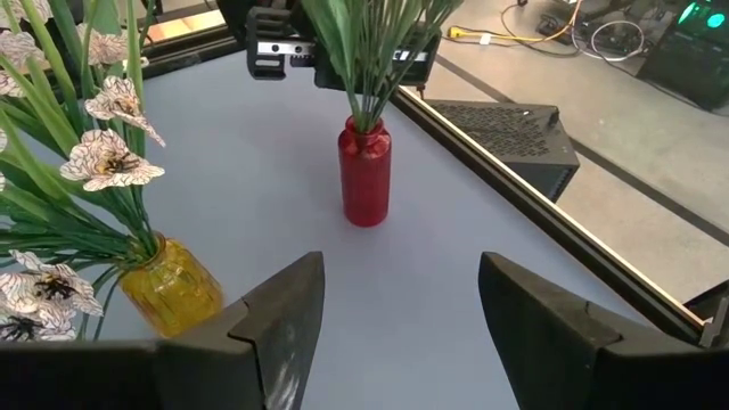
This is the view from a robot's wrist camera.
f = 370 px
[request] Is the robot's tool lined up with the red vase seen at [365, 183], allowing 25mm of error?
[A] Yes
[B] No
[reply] B
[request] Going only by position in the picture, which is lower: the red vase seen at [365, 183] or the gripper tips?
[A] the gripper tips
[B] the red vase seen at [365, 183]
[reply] A
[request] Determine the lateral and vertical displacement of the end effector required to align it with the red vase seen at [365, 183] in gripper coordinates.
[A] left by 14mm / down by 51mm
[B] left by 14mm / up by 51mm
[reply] A
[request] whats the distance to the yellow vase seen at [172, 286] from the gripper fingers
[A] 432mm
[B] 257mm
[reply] B
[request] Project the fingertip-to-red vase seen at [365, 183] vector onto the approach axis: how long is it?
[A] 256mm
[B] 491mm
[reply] A
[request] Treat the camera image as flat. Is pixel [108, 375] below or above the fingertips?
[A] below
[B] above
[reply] A
